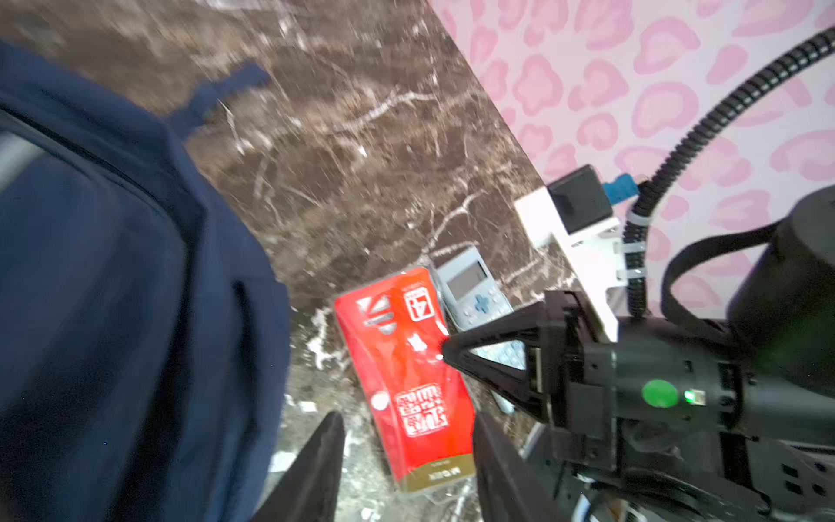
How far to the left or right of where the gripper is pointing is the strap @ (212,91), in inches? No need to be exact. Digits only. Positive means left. 7
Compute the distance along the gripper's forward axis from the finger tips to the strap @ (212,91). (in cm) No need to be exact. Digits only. 27
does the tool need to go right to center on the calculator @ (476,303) Yes.
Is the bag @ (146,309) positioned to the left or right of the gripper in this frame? left
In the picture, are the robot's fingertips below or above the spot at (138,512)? Above.
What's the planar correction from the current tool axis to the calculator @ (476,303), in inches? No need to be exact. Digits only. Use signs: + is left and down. -3, 4
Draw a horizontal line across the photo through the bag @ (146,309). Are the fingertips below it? Yes.
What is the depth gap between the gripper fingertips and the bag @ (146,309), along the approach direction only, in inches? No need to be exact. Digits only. 2
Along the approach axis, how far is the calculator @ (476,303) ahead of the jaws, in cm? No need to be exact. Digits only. 21
